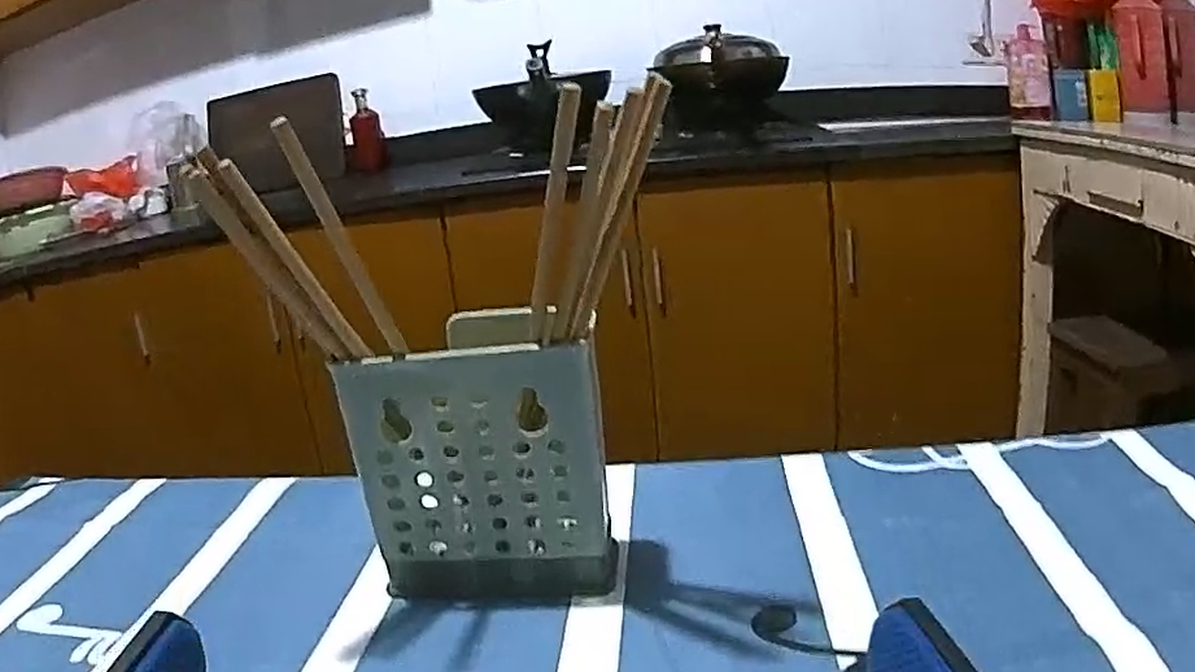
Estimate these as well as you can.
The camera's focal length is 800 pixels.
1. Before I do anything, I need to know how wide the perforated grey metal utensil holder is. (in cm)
approximately 12.8 centimeters
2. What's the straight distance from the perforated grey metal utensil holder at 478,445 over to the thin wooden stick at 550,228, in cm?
approximately 12.1 centimeters
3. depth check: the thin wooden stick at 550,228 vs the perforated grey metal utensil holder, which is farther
the perforated grey metal utensil holder
